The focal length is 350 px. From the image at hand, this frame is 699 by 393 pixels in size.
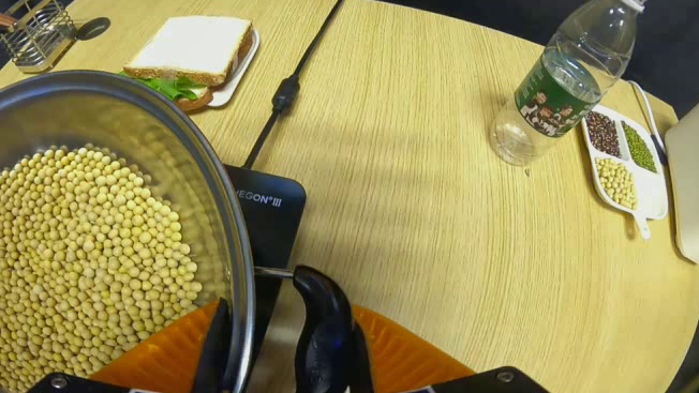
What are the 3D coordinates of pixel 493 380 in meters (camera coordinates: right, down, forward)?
(0.044, 0.059, 0.079)

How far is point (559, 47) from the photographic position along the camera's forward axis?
0.22 metres

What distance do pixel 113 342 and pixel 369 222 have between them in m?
0.23

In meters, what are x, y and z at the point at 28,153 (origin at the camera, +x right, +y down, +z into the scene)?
(-0.236, -0.029, 0.171)

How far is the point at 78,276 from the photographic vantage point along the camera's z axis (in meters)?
0.16

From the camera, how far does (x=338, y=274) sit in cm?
27.6

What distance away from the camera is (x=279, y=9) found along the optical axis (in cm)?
41.9

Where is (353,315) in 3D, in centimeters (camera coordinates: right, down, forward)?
(0.4, 5.7, 13.7)

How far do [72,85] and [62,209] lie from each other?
0.319ft

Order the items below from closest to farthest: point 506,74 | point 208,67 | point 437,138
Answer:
point 208,67, point 437,138, point 506,74

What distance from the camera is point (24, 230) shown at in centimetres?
15.7

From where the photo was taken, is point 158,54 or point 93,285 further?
point 158,54

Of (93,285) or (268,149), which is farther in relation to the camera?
(268,149)

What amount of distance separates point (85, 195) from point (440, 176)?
0.30 m

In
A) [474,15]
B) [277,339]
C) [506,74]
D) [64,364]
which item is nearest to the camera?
[64,364]

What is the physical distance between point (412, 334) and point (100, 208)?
201 millimetres

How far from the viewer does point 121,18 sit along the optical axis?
385 mm

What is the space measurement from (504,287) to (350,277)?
0.481 feet

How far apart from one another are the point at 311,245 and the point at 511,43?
1.536ft

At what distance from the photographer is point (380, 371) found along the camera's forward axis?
97 mm

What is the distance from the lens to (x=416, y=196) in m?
0.32

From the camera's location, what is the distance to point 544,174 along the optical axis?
34.8 centimetres

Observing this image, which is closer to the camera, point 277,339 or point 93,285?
point 93,285
